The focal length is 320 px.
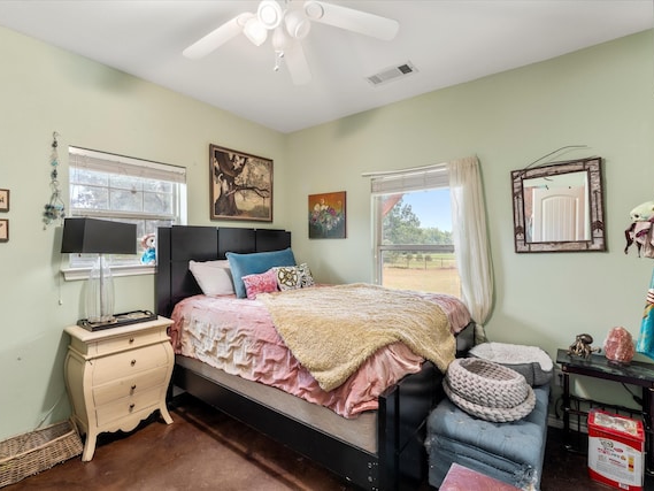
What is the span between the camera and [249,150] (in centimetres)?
358

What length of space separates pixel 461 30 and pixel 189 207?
101 inches

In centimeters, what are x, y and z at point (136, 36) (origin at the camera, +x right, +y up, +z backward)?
(-127, 138, -210)

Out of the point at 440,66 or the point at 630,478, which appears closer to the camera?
the point at 630,478

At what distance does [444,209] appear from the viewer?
9.93ft

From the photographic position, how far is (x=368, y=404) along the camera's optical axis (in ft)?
4.61

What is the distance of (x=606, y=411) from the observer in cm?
208

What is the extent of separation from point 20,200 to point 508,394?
3131 millimetres

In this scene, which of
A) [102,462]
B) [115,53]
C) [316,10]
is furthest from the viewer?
[115,53]

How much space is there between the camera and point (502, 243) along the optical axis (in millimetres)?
2644

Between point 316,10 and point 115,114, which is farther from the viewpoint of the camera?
point 115,114

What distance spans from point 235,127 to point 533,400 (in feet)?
11.2

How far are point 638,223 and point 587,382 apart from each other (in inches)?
57.8

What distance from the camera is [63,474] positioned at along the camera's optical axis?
6.00 ft

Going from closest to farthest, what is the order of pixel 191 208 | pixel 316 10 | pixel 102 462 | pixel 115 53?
pixel 316 10
pixel 102 462
pixel 115 53
pixel 191 208

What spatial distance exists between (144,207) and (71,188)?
53cm

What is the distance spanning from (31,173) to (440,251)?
321 cm

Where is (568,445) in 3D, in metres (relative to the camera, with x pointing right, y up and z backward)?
(1.57, -1.31, -2.13)

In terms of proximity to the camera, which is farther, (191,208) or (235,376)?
(191,208)

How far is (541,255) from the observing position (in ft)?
8.15

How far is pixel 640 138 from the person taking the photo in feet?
7.07

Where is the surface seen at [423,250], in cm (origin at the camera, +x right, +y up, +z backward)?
(93, -4, -313)

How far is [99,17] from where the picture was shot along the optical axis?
6.32 feet
